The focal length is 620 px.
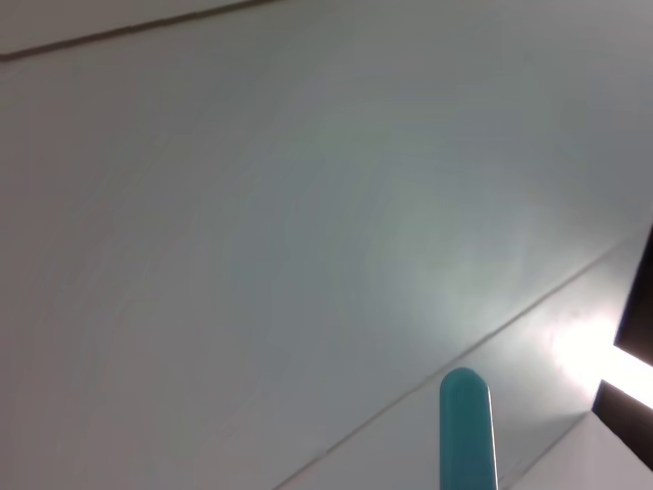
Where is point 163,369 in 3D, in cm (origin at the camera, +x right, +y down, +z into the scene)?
(-10.1, 7.8, 40.3)

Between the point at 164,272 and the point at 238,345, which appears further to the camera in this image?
the point at 238,345

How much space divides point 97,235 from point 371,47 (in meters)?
0.20

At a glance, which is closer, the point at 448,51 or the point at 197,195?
the point at 197,195

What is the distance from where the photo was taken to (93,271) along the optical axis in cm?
34.2

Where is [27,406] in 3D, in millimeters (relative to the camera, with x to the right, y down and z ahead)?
(-164, 89, 352)

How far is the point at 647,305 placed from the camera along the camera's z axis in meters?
2.98

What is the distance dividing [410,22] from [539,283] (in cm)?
40.7

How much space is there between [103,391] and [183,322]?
2.43 inches

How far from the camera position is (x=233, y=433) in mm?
473

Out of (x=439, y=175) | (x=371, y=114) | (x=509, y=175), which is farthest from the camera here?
(x=509, y=175)

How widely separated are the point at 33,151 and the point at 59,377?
0.13 metres

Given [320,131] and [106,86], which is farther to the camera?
[320,131]

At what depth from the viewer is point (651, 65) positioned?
661 mm

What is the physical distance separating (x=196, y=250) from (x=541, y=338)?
55.9cm

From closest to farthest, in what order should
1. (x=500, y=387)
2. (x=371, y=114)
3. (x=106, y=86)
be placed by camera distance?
(x=106, y=86) < (x=371, y=114) < (x=500, y=387)

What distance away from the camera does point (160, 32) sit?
0.31m

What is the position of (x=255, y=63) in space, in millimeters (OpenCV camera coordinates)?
(-36, -104, 351)

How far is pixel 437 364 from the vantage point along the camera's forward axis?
2.096ft

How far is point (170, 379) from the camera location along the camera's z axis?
16.18 inches

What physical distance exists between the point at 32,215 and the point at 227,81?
12.4 cm

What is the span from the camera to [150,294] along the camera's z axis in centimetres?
37.2

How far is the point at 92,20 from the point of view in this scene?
293 millimetres
